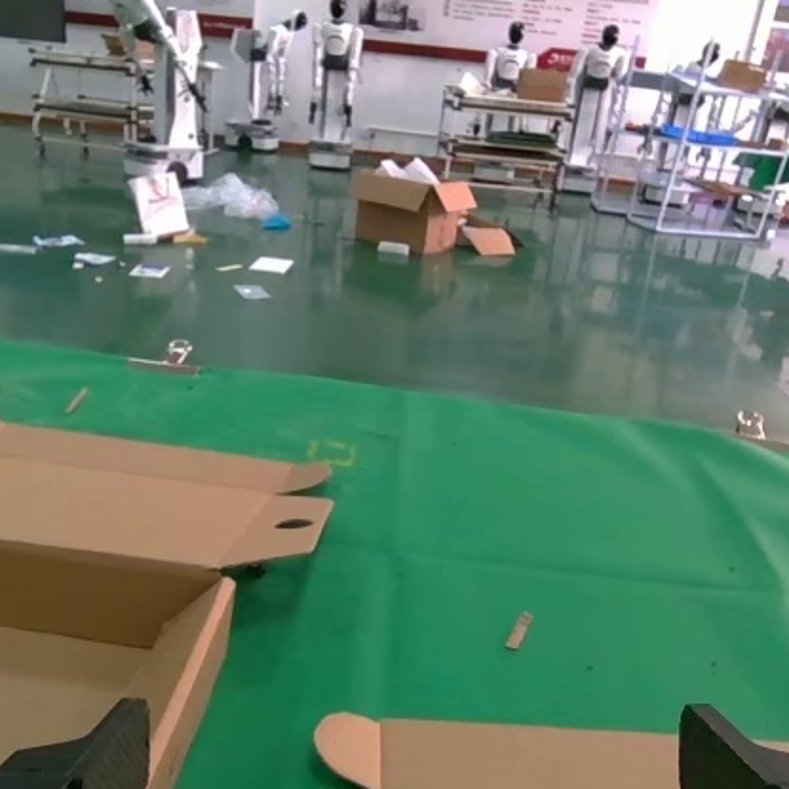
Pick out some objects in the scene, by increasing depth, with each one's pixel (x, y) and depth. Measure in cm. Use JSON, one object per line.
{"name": "small cardboard scrap", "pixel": [158, 198], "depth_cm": 390.8}
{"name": "brown cardboard box", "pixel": [424, 217], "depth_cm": 406.1}
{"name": "clear plastic bag", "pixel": [234, 196], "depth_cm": 468.5}
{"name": "brown cardboard box", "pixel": [734, 75], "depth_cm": 482.9}
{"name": "white humanoid robot", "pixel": [596, 75], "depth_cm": 514.9}
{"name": "brown cardboard box", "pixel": [533, 84], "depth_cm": 524.1}
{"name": "white humanoid robot", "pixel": [253, 48], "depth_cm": 555.9}

